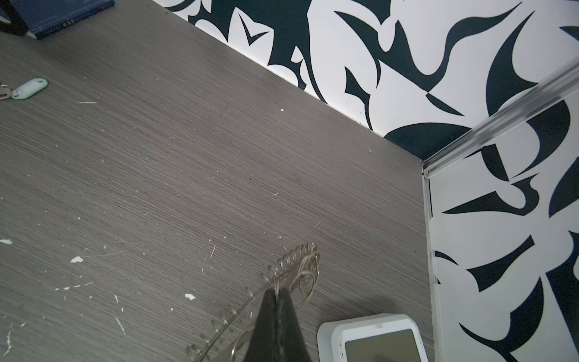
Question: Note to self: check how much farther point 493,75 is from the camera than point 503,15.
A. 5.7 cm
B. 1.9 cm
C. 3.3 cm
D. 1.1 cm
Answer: A

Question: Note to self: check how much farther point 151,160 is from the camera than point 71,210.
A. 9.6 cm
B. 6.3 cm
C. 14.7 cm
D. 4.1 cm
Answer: B

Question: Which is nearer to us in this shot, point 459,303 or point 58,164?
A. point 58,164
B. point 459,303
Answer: A

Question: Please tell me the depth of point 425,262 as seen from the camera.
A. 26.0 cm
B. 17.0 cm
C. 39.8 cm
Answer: C

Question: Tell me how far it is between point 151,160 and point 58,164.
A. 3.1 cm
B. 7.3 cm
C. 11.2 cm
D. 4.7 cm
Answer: C

